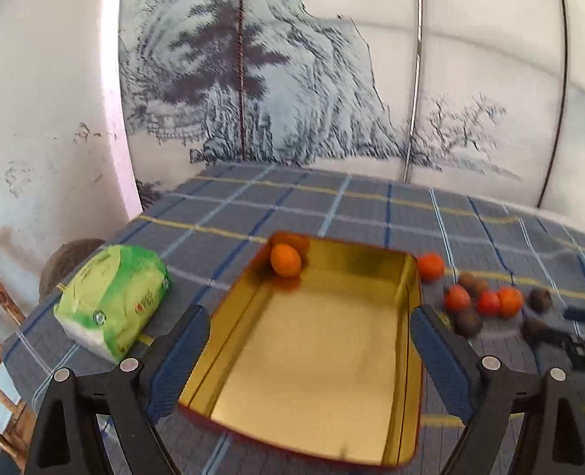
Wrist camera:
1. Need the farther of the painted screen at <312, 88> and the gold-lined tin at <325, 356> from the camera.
painted screen
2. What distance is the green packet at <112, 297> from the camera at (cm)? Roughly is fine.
23
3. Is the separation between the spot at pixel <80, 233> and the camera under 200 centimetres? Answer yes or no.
yes
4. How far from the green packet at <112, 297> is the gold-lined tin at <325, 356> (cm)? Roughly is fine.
22
